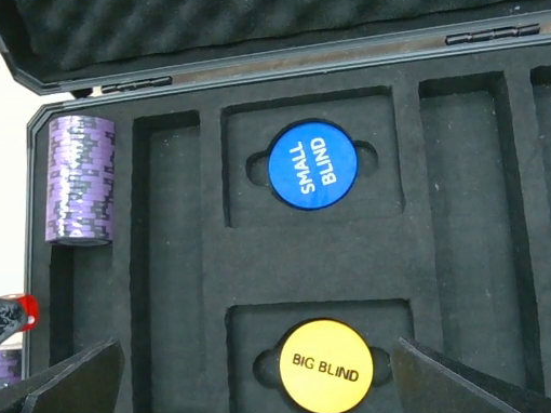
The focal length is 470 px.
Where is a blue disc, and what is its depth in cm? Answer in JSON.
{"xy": [314, 156], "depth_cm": 25.7}
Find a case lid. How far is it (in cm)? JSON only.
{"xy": [92, 25], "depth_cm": 26.5}
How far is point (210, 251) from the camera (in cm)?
24.5
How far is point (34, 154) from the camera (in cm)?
27.7
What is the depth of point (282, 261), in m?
0.236
